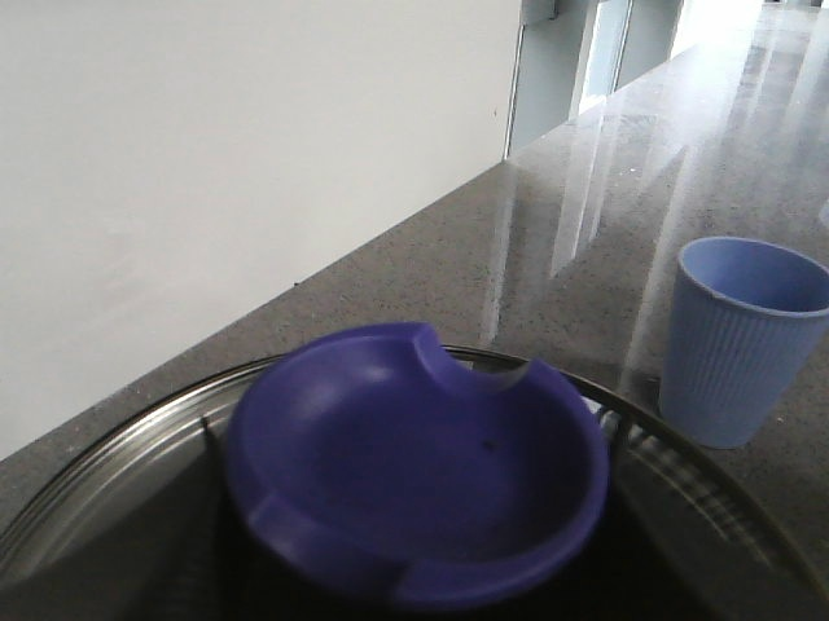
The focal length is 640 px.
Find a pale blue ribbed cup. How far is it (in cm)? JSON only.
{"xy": [749, 316], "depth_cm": 32.7}
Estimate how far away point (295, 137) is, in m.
0.455
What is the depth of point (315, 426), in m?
0.097
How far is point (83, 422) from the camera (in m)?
0.372
